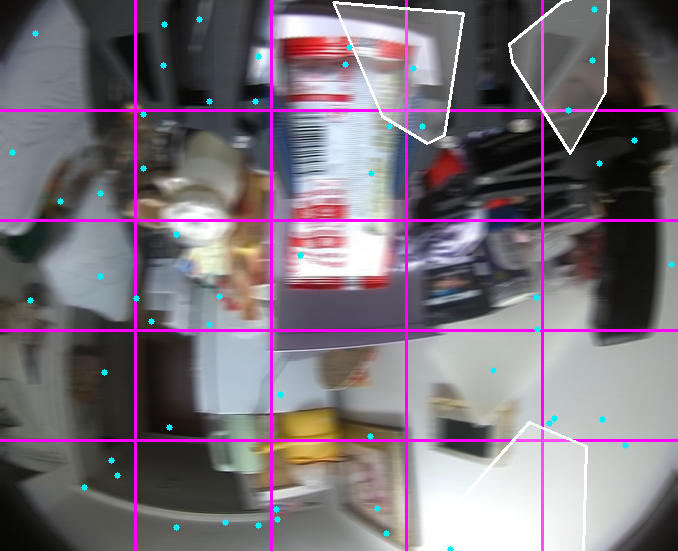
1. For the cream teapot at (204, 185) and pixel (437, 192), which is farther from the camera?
the cream teapot at (204, 185)
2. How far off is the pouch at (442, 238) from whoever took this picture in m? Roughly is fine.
0.16 metres
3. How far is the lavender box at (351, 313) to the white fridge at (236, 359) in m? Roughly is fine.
0.67 metres
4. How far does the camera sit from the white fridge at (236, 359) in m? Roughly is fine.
0.83 metres
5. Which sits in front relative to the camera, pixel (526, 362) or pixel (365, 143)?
pixel (365, 143)
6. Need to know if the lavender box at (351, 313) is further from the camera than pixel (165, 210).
yes
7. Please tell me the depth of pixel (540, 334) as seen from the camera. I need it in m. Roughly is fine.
0.36 metres
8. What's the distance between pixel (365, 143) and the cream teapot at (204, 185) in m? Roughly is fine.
0.24 metres
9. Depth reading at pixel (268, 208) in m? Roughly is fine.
0.36 metres
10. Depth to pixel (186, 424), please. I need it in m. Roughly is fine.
2.55 metres
